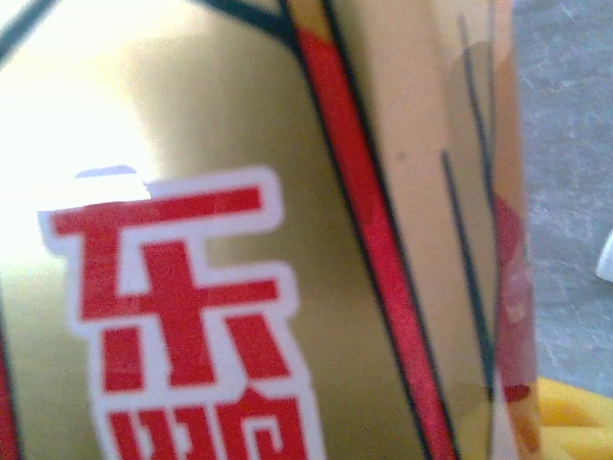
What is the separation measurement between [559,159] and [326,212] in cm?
40.0

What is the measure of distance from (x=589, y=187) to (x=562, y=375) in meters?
0.169

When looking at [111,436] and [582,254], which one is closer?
[111,436]

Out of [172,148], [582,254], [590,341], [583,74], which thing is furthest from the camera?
[583,74]

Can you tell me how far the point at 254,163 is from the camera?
0.173 feet

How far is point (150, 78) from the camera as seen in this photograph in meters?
0.052

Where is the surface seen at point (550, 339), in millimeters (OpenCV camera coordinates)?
(196, 88, 302)

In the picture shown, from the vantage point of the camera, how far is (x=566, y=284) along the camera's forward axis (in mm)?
314

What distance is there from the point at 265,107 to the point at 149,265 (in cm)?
2.7

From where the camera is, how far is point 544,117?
0.392m

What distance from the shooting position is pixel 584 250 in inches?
12.55

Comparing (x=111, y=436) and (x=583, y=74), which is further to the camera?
(x=583, y=74)

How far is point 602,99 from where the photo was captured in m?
0.369

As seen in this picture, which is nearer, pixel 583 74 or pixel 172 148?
pixel 172 148

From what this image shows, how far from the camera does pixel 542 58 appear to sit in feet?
1.397

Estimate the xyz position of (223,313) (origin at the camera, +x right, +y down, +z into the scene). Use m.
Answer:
(-0.012, 0.012, 0.054)

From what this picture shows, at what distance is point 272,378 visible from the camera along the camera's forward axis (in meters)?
0.055

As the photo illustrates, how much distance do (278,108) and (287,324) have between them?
30 millimetres

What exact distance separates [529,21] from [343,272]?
0.553m

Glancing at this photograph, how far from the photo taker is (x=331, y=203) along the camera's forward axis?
54 mm

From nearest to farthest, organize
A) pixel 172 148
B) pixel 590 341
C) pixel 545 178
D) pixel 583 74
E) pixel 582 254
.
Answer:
pixel 172 148, pixel 590 341, pixel 582 254, pixel 545 178, pixel 583 74

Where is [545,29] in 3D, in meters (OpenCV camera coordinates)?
(0.282, -0.236, 0.441)

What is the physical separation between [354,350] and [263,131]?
3.4cm
